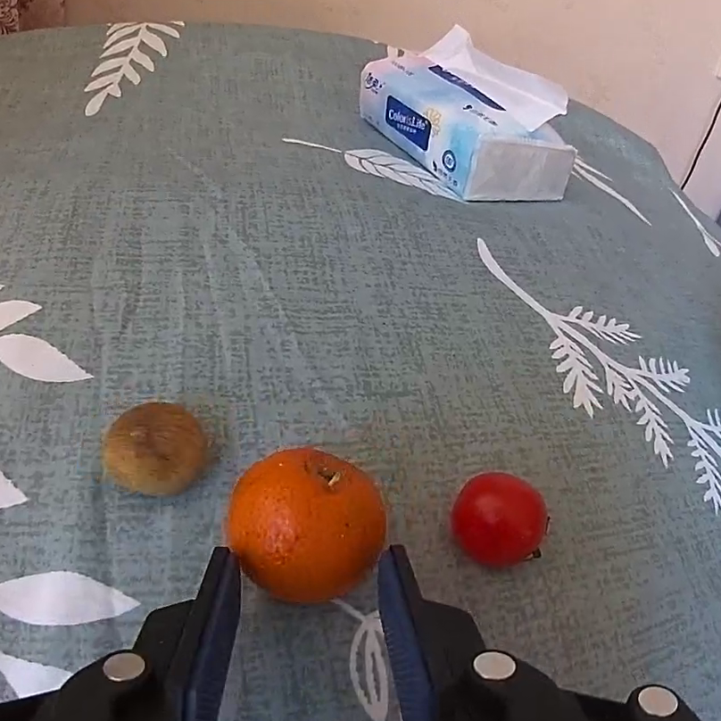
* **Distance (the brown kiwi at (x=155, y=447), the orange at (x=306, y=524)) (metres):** 0.05
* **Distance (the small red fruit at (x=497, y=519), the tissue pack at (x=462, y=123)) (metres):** 0.22
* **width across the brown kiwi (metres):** 0.03
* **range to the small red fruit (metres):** 0.14
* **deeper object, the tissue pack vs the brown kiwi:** tissue pack
